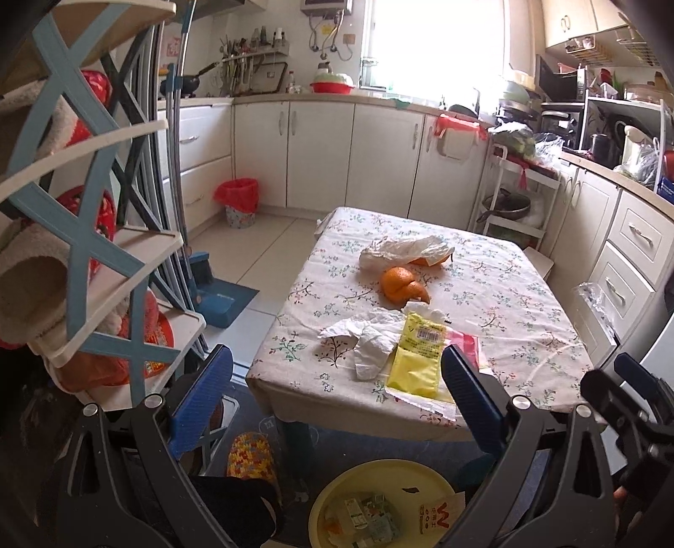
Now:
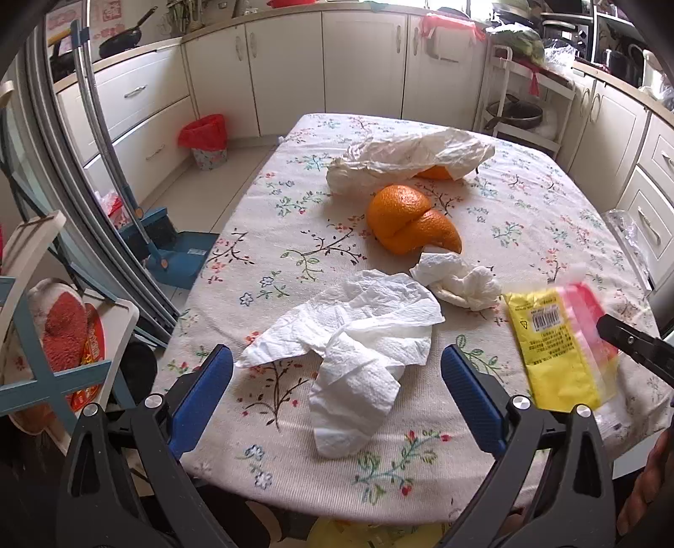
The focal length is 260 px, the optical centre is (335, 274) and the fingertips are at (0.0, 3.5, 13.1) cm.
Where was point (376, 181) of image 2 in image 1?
[387, 263]
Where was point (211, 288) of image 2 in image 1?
[297, 306]
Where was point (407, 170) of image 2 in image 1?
[405, 259]
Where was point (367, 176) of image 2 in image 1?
[382, 261]
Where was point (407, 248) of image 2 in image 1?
[400, 299]
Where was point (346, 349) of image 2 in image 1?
[371, 331]
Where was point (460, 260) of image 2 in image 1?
[427, 306]
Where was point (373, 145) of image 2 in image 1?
[387, 242]
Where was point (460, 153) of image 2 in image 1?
[434, 251]
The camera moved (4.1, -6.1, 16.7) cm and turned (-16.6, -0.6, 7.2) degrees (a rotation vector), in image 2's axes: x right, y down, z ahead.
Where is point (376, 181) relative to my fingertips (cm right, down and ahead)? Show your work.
In image 1: (387, 263)
Lens distortion: small
With the camera's turn undone = (387, 263) rotated by (16.6, 0.6, -7.2) degrees = (386, 177)
Shift in x = 386 - 376 = 10 px
Pixels from centre = 386 - 335 = 51 px
Depth = (focal length * move right - pixels from centre * move ahead) / shift = (260 * 4.1 - 51 * 16.7) / 10 = (1066 - 851.7) / 10 = 214.3 / 10 = 21.4 cm
Right of the camera ≈ 3.6 cm
Down from the camera ≈ -8.1 cm
Offset = (right, down, depth) - fingertips = (3.6, -8.1, 21.4) - (0.0, 3.5, 13.1) = (3.6, -11.6, 8.3) cm
Would the fingertips close on that exact spot? no
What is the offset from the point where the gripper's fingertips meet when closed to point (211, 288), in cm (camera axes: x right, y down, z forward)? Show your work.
In image 1: (297, 306)
Lens distortion: too large to triangulate
Estimated depth ≈ 17.1 cm
Right of the camera ≈ -8.8 cm
Down from the camera ≈ 1.0 cm
Offset = (right, down, depth) - fingertips = (-8.8, 1.0, 17.1) - (0.0, 3.5, 13.1) = (-8.8, -2.5, 4.0) cm
Would the fingertips close on that exact spot? no
